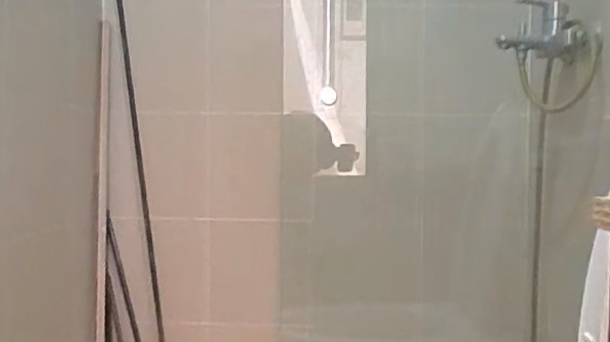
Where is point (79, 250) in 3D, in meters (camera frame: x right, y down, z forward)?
(-0.616, 0.218, 1.702)

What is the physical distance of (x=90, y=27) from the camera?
165.5cm

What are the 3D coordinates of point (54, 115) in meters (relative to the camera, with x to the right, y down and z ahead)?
(-0.647, -0.142, 1.619)

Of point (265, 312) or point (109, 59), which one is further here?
point (265, 312)

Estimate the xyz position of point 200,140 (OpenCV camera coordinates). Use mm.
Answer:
(-300, -88, 1790)

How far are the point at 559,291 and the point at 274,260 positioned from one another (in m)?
0.789

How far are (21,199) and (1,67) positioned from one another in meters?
0.351

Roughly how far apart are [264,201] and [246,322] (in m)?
0.361

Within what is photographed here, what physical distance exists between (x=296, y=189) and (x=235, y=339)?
48.2 centimetres

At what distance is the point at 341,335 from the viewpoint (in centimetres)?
179.8

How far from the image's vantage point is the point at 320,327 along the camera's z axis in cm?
180.3

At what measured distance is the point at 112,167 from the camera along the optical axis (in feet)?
5.606

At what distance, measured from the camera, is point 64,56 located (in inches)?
64.29

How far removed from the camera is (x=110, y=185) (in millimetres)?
1716

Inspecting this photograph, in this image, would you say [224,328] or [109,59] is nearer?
[109,59]

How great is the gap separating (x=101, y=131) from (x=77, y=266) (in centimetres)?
37.8

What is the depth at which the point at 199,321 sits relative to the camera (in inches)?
72.03

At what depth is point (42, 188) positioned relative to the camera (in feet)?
5.384

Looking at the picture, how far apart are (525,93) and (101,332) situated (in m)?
1.301

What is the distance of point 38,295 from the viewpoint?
164.0cm
